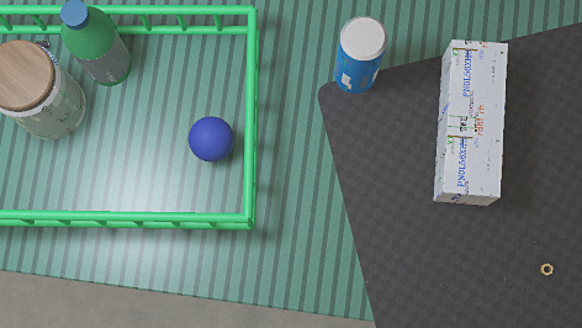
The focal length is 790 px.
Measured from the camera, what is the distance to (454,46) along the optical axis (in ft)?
3.150

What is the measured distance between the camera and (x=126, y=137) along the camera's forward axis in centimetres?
100.6

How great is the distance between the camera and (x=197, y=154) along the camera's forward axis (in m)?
0.962

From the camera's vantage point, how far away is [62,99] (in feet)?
3.006

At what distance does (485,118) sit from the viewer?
3.090 ft

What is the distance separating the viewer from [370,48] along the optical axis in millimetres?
887

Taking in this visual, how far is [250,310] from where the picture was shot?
175.0 cm

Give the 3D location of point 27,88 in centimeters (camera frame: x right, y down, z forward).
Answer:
(-29.6, -8.5, 87.5)

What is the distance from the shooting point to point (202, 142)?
3.113 ft

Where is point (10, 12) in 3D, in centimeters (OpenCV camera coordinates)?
(-34.4, -18.5, 96.0)

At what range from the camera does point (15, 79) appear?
0.877 m
